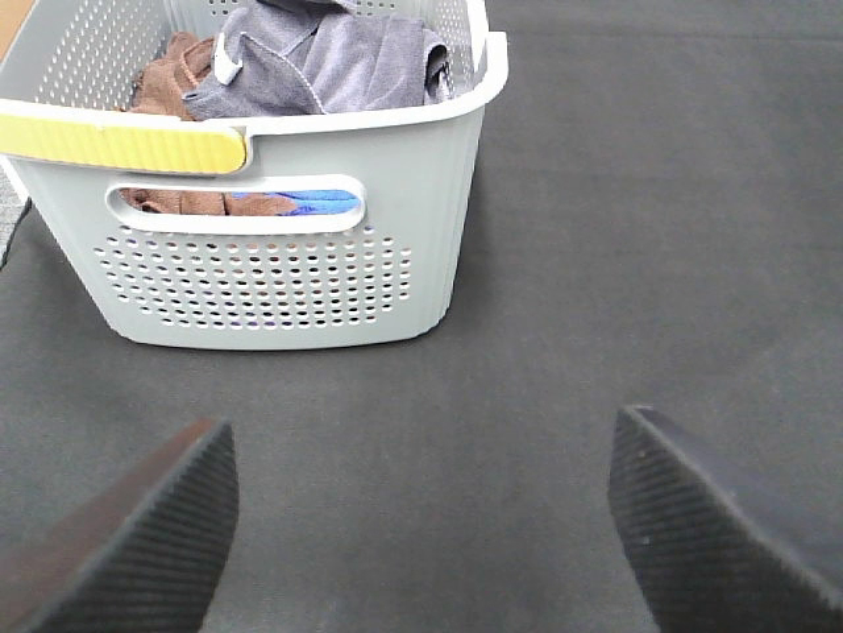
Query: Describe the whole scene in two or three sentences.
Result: A light grey perforated plastic basket with a yellow strip on its rim sits on a dark surface, holding grey, brown and blue cloths. The rest of the dark surface is mostly empty. Two blurry dark gripper fingers reach in from the bottom corners.
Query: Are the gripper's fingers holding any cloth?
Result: No, they are empty.
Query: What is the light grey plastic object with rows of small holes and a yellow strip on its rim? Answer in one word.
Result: Basket
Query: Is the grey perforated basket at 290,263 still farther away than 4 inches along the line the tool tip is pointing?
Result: Yes
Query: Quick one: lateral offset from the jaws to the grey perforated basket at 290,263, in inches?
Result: Left 2.7 inches
